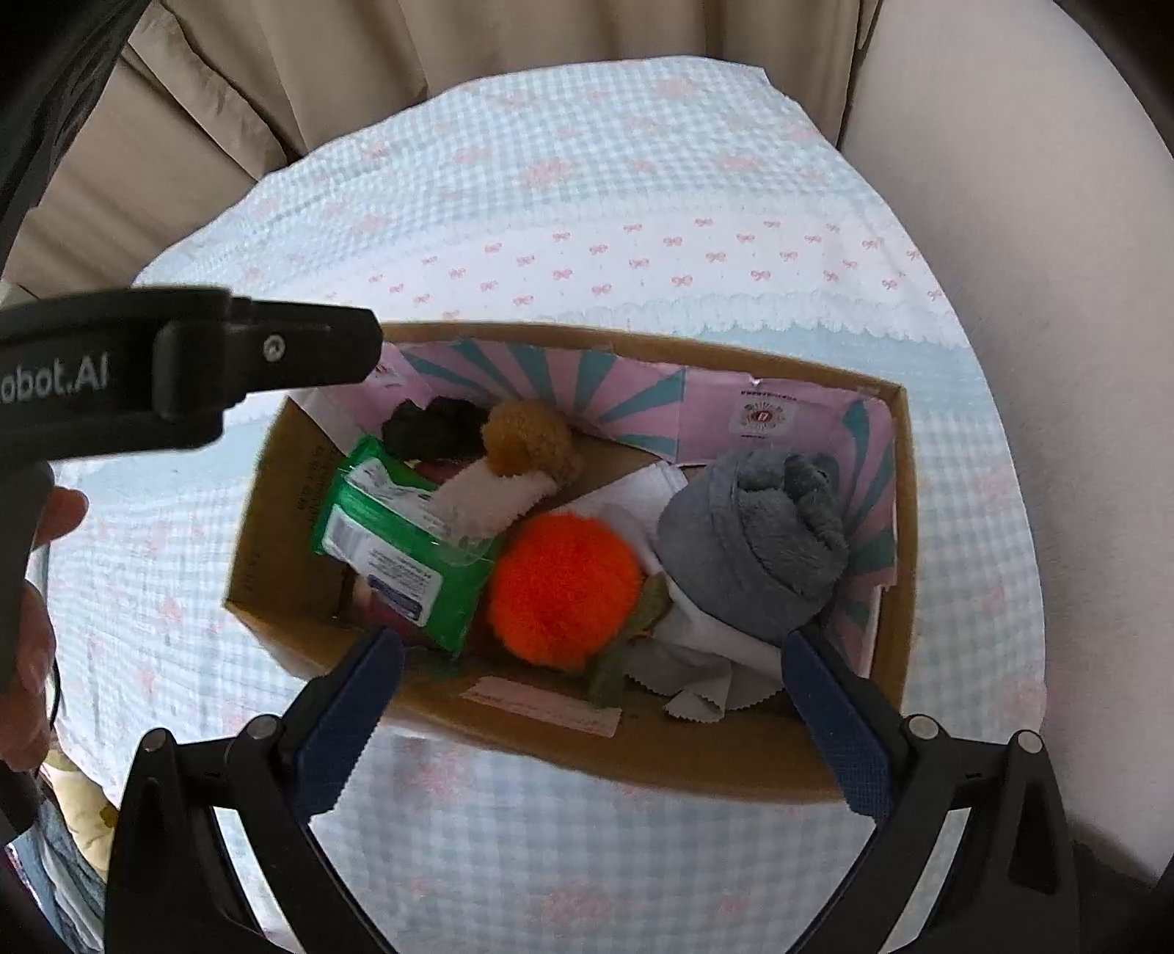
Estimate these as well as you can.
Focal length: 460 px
Prompt: After rotating this photo by 360 degrees, is the green wipes packet at <376, 525> to the left or right of the orange pompom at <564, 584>?
Response: left

Prompt: Suppose a half-photo thumbnail must exclude the part of the small cardboard box at <291, 594>. Which half, right or left, should it show?
Response: right

Prompt: If a scanner bar swept this photo starting at its right side, which would it pass over sooner, the orange pompom or the green wipes packet at <376, 525>?
Response: the orange pompom

Prompt: If this photo were rotated a quarter turn anticlockwise, which part would the small cardboard box at <291, 594> end up in, top or bottom?
Response: bottom

